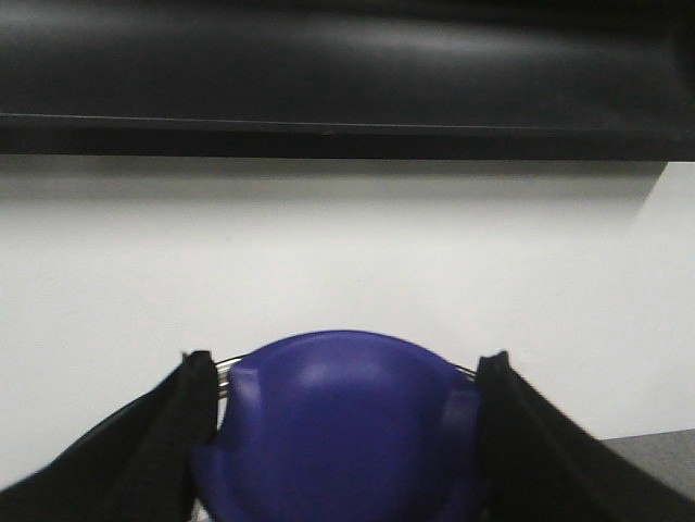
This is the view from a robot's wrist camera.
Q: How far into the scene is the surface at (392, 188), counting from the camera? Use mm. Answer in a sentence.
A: It's 410 millimeters away.
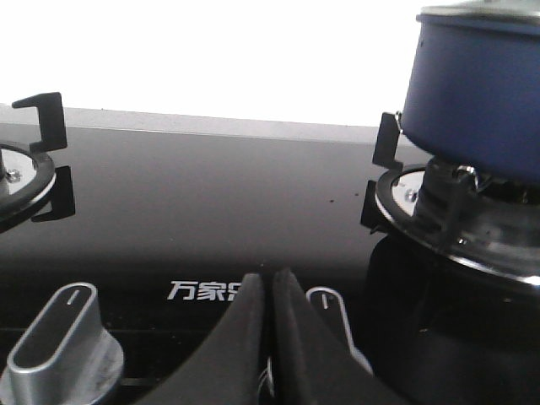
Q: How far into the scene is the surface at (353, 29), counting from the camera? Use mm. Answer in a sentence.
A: It's 524 millimeters away.
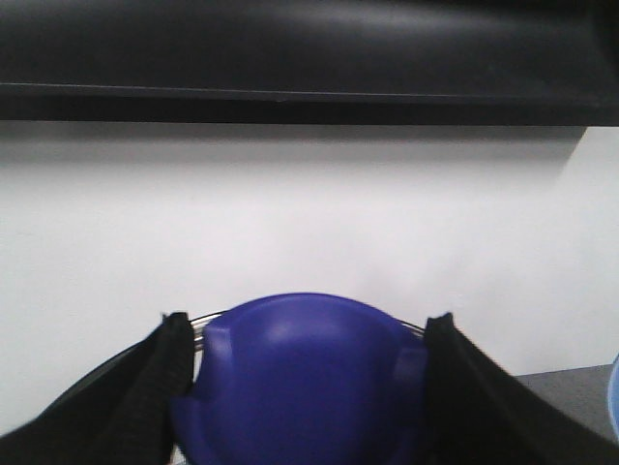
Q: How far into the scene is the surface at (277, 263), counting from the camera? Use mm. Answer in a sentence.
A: It's 432 millimeters away.
